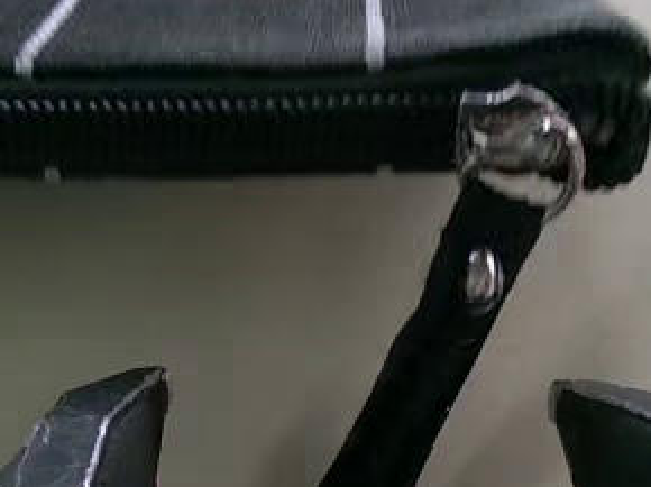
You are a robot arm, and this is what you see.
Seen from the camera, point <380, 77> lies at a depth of 9.9 cm.
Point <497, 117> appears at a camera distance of 8.9 cm.
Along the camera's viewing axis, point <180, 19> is 11.5 cm out.
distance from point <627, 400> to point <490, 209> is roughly 2.7 cm
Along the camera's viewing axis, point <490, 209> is 10.1 cm out.
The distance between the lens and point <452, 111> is 9.0 cm.
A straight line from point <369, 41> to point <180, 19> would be 2.7 cm long.
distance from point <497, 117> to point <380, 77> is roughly 1.6 cm
